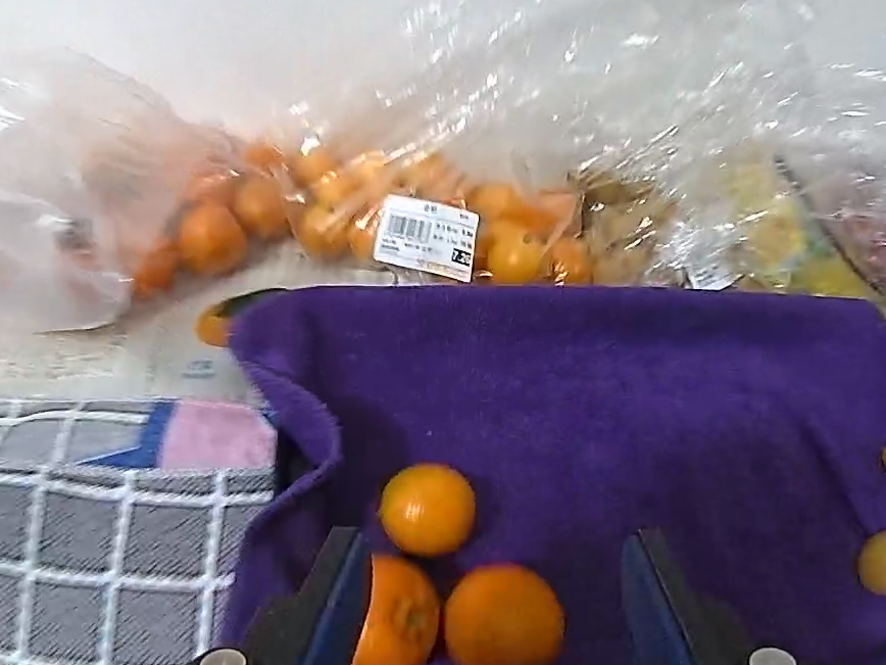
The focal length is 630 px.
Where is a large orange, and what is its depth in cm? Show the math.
Position in the image: (430, 507)
Endpoints: (379, 510), (475, 510)
Apparent size = 475 - 379 = 96 px
True size ≈ 3.5 cm
Depth = focal length · true size / apparent size = 630 · 3.5 / 96 = 23.0 cm
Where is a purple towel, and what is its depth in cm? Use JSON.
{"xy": [736, 424], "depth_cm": 29.9}
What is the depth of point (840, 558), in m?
0.255
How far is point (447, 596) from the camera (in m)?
0.226
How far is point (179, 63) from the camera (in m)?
0.313
